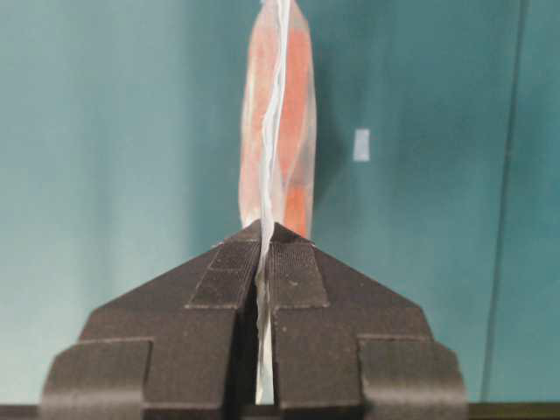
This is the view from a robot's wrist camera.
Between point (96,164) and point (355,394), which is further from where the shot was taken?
Point (96,164).
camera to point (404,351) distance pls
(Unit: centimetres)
7.9 centimetres.
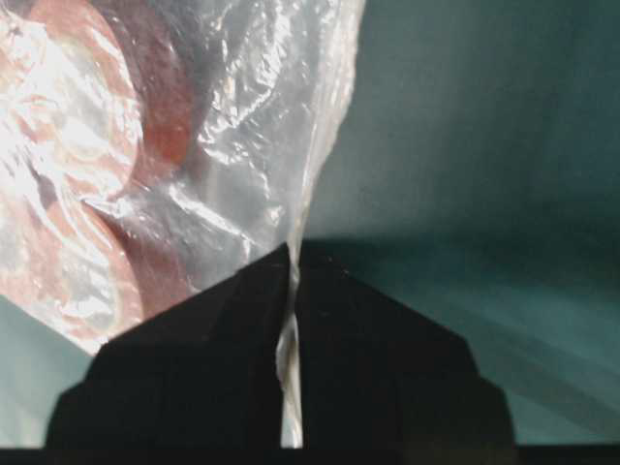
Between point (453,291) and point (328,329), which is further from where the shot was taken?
Point (453,291).
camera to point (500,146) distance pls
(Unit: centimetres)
12.6 centimetres.
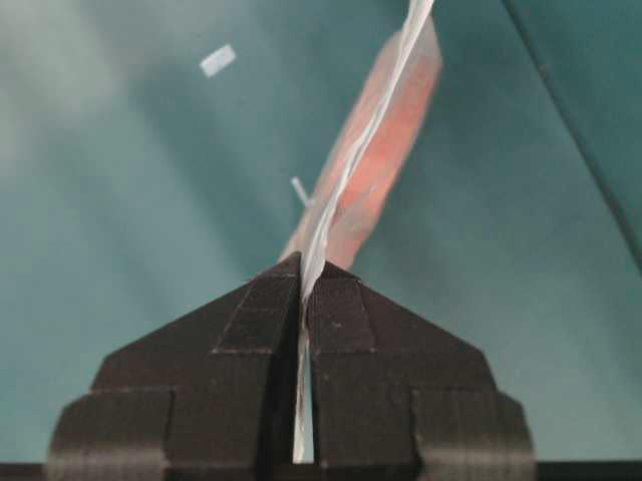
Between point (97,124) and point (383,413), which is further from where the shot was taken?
Point (97,124).
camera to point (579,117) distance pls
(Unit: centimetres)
32.8 centimetres.
